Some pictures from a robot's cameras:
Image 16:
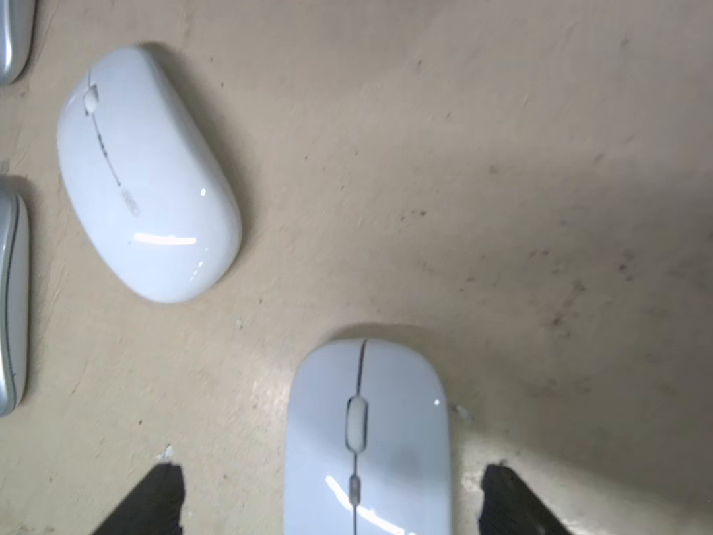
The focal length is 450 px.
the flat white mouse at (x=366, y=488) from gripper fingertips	50 mm
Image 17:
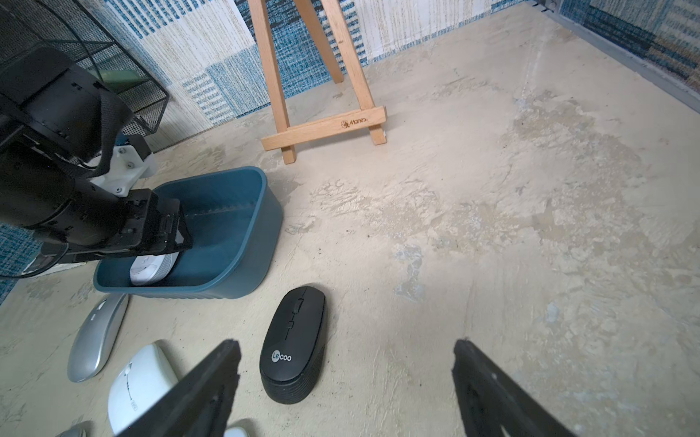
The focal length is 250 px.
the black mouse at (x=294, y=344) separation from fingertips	155 mm
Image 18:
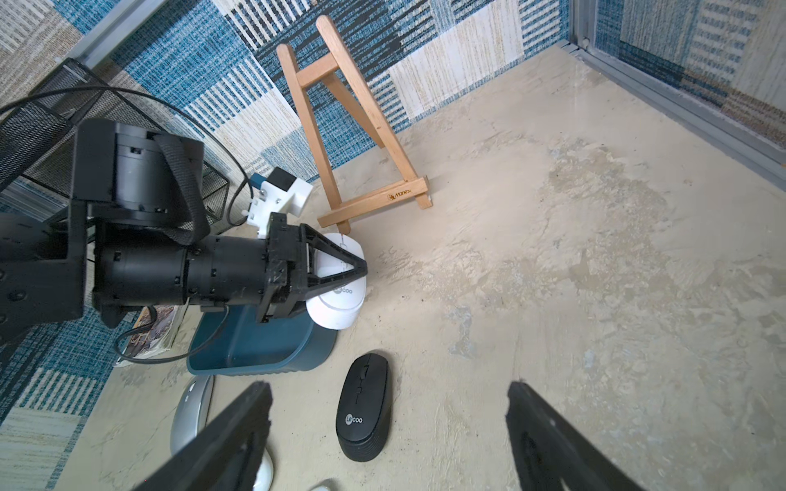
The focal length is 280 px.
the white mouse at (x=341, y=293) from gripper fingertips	203 mm
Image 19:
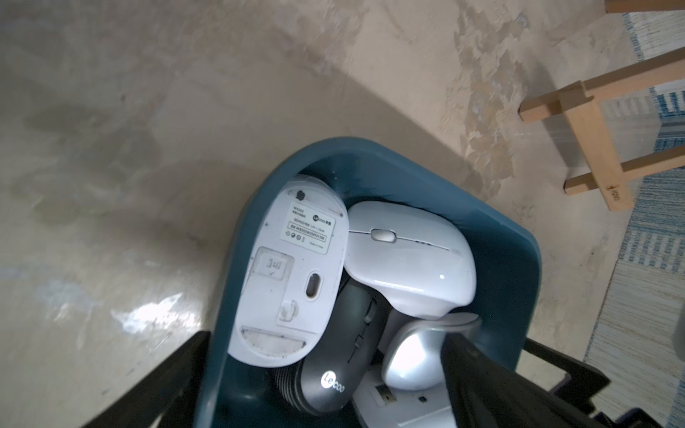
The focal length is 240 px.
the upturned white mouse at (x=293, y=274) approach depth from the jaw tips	27 mm
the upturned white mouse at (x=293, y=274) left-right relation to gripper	left
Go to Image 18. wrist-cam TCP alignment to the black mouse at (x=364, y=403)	left: 28 mm, down: 189 mm
